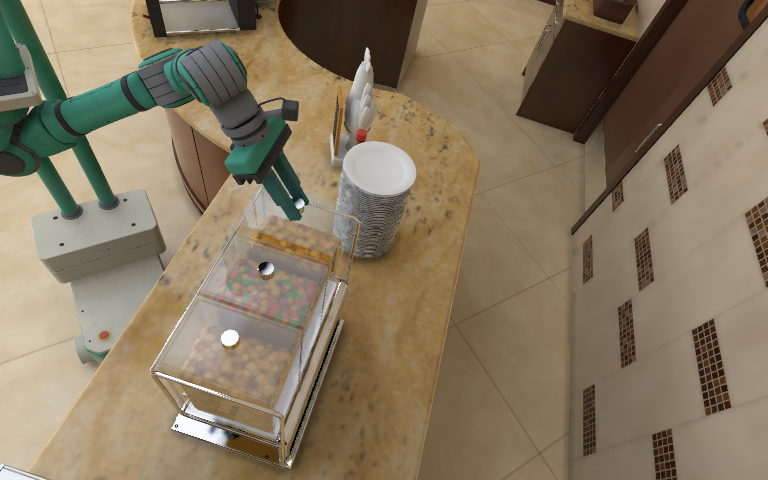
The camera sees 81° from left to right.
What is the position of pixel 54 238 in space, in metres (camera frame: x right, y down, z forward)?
(-1.323, -0.006, 1.800)

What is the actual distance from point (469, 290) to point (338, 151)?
1.22 meters

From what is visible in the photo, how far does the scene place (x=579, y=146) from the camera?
3.43 metres

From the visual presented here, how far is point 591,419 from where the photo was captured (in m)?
2.00

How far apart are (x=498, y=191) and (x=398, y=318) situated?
1.86 meters

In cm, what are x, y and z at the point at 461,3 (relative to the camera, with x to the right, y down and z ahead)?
(75.9, -231.8, 439.4)

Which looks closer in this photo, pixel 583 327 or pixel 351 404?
pixel 351 404

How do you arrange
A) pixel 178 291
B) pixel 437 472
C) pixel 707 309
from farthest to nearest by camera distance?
1. pixel 437 472
2. pixel 707 309
3. pixel 178 291

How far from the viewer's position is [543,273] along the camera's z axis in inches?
105.12

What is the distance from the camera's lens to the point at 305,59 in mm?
2033

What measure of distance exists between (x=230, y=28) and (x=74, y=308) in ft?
4.82

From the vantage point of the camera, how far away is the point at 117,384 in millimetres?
1133

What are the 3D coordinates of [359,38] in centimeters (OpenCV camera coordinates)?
(-17.0, -139.8, 311.1)

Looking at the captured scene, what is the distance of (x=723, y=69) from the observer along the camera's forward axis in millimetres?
1885

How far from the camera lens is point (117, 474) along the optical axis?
40.43 inches

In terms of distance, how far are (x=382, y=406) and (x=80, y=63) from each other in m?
3.14

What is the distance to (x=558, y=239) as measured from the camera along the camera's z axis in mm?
2847

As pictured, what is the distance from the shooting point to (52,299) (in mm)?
2076

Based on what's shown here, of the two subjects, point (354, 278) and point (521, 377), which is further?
point (521, 377)

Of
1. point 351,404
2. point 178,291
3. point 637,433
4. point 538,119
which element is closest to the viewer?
point 351,404

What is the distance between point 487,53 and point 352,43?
142.9 centimetres

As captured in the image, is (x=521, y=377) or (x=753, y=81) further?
(x=521, y=377)

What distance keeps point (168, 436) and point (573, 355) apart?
198.1cm
